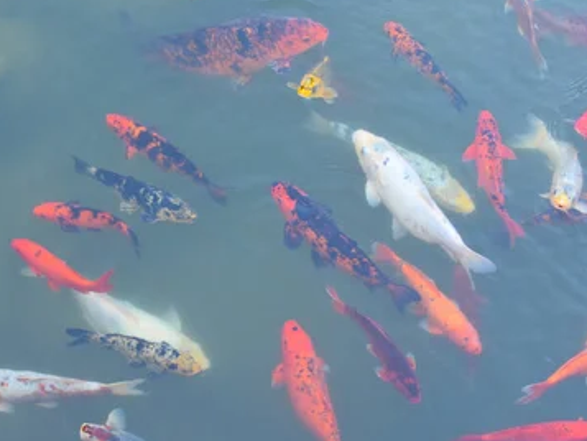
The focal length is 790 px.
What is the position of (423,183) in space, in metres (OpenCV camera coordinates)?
(1.03, -0.30, 6.39)

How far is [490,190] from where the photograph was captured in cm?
660

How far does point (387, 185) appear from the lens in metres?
6.28

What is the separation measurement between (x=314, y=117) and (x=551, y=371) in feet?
9.01

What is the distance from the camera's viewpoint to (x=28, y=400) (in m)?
5.27

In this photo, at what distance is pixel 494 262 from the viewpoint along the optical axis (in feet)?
20.8

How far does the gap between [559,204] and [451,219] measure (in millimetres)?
863

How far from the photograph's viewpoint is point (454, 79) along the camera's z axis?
7354 mm

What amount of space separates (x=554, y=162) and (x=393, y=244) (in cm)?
167

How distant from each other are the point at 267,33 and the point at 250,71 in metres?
0.35

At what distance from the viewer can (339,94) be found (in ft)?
23.0

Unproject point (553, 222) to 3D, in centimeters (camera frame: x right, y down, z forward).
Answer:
(211, 2, 657)

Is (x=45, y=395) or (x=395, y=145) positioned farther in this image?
(x=395, y=145)

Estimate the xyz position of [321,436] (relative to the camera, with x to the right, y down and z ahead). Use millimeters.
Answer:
(186, 1461, 5419)

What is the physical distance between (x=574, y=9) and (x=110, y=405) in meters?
5.94

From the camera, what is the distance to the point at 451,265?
20.5ft

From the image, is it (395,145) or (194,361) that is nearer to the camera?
(194,361)

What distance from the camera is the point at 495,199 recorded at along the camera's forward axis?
657 cm

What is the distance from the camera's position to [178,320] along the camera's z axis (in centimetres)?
578

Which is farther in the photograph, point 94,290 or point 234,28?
point 234,28

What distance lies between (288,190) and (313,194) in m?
0.36
